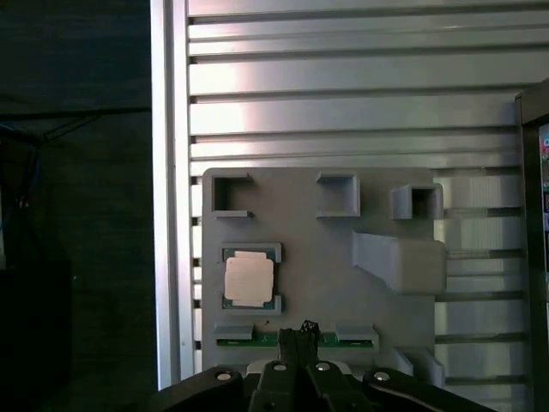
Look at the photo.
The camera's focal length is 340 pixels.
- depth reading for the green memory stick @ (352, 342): 12 inches.
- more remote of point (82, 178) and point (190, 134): Point (82, 178).
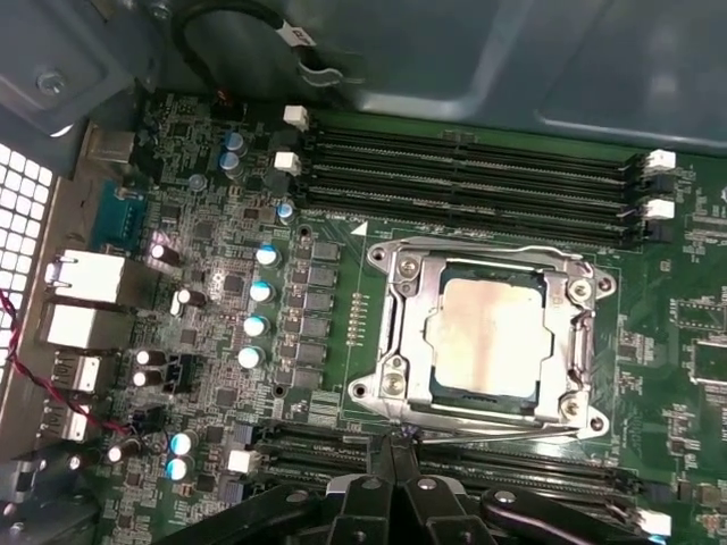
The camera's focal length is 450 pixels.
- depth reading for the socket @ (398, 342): 7 inches.
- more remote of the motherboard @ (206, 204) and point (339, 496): The motherboard @ (206, 204).
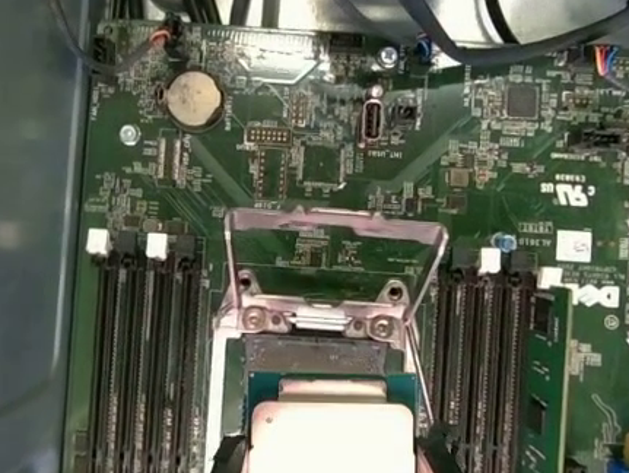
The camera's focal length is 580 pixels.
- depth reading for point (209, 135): 9 inches.
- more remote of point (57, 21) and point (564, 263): Point (564, 263).
